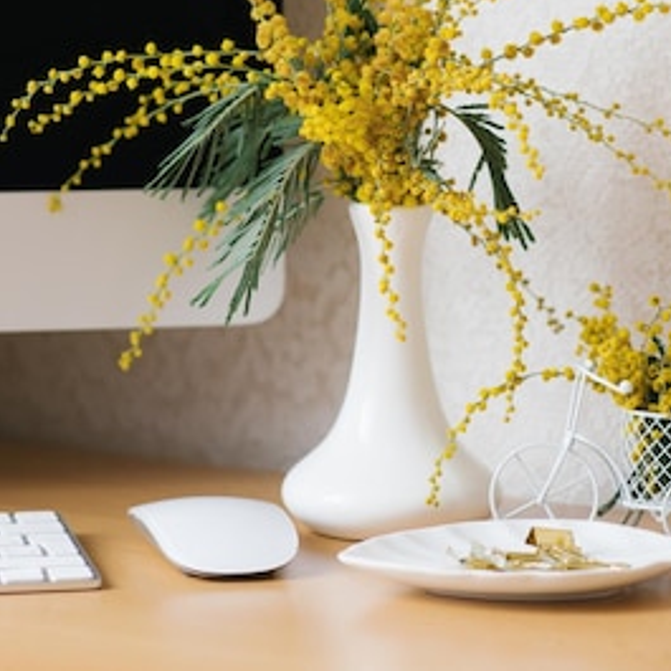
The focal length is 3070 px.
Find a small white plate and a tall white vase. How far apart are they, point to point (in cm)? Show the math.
Small white plate: pixel (462, 581), depth: about 145.3 cm
Tall white vase: pixel (386, 413), depth: about 162.6 cm
Gap across the image: about 7.3 cm
Depth gap = 162.6 - 145.3 = 17.3 cm
Total distance = sqrt(gap across the image^2 + depth gap^2) = sqrt(7.3^2 + 17.3^2) = 18.8 cm
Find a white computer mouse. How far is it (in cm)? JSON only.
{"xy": [219, 533], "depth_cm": 153.4}
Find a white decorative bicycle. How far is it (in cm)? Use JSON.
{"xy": [652, 472], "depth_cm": 159.0}
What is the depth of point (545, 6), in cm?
174.3
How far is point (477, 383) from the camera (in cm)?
178.3
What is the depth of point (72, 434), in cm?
192.3
